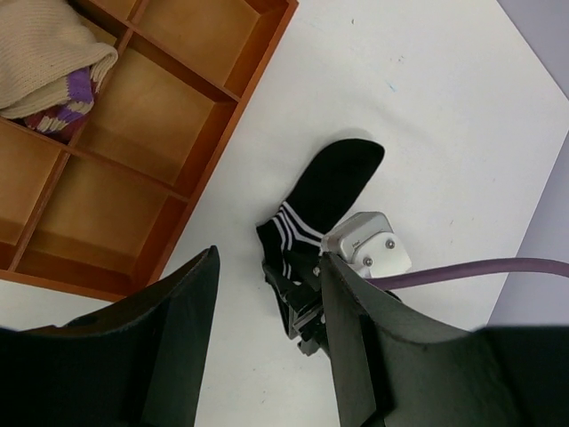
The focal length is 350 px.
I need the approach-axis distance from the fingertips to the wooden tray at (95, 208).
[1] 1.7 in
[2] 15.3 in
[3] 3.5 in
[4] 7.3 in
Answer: [3] 3.5 in
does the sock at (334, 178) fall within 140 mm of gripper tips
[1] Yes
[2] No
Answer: [2] No
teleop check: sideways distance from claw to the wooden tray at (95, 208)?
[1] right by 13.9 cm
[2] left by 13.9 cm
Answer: [2] left by 13.9 cm
